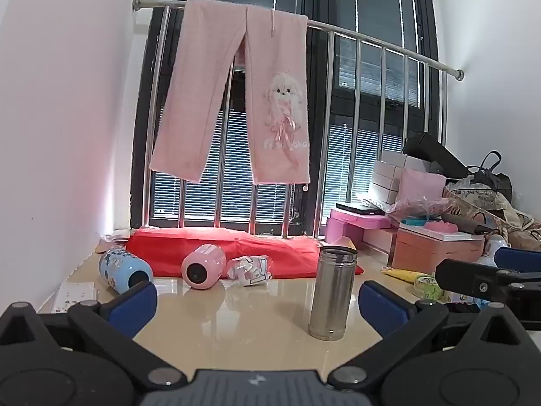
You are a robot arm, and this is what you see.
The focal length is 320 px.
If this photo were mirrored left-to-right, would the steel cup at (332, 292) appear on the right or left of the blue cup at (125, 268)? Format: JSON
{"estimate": "left"}

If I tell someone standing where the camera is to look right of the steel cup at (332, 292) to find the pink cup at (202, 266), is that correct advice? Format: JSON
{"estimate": "no"}

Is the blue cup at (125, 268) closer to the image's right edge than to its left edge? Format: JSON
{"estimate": "no"}

